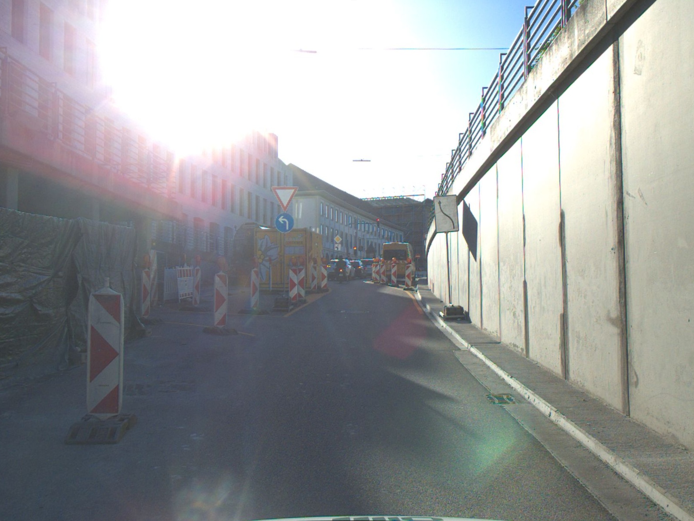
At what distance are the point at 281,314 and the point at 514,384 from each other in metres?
11.0

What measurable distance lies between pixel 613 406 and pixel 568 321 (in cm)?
177

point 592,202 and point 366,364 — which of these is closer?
point 592,202

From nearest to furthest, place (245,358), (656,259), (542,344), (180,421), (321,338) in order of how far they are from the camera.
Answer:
(656,259)
(180,421)
(542,344)
(245,358)
(321,338)

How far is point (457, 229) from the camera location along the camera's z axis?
17766mm

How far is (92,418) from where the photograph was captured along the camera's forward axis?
623 centimetres

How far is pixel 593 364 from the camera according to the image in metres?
7.64

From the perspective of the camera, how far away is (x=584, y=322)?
309 inches

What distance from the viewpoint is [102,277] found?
11469 millimetres

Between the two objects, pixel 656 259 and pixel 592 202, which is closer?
pixel 656 259

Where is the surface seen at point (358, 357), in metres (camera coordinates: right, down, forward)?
(0.19, 1.45, 11.08)

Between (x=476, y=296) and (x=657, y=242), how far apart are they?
9.76m

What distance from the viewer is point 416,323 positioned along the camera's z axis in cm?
1704

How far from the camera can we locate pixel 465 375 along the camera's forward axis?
9.42 metres

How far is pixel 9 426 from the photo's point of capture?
6.32 m

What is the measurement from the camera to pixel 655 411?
19.8ft

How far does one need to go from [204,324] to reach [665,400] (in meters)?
11.8

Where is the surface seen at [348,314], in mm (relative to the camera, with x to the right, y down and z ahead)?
(32, 1440, 19587)

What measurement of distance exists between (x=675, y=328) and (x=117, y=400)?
4848 millimetres

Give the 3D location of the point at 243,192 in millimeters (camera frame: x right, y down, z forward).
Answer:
(-10165, -6429, 69205)

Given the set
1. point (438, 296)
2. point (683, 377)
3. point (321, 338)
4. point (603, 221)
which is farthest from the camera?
point (438, 296)

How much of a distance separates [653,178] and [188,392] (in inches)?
209

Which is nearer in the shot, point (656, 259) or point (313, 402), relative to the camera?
point (656, 259)
